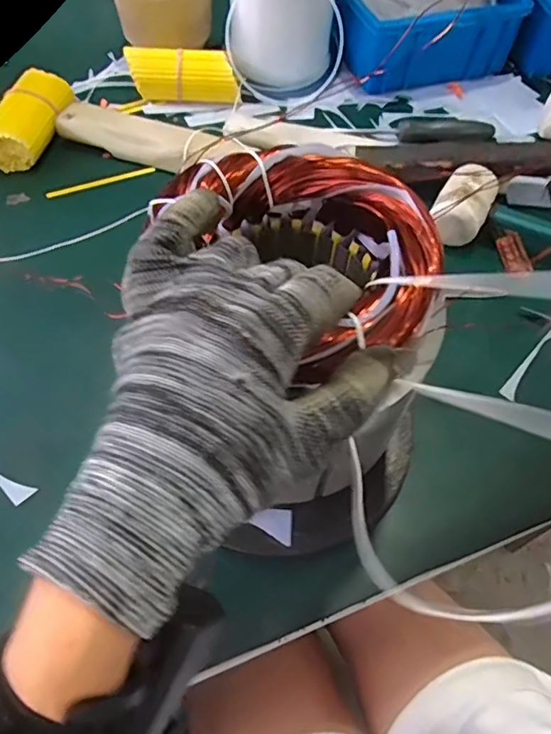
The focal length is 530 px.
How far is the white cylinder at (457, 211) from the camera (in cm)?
49.0
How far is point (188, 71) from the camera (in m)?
0.575
